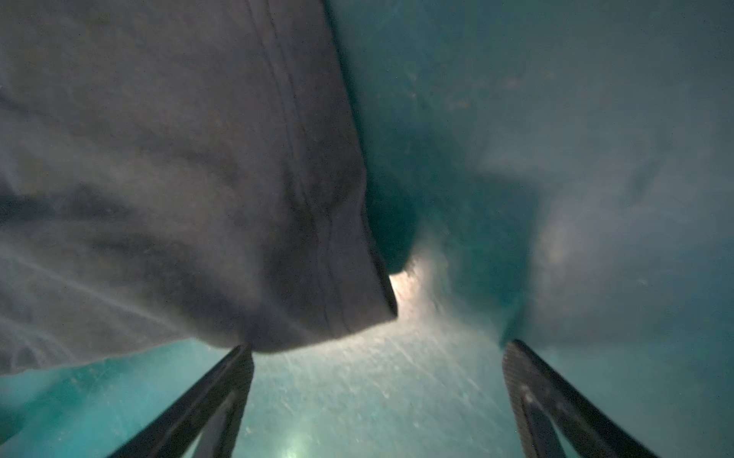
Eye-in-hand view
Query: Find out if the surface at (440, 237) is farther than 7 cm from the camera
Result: Yes
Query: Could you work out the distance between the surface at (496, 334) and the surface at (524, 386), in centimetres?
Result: 1.7
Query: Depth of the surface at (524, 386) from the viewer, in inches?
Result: 3.3
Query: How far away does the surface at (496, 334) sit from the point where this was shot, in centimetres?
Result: 9.7
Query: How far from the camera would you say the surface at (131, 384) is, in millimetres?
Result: 158
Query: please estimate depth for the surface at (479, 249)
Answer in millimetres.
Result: 88
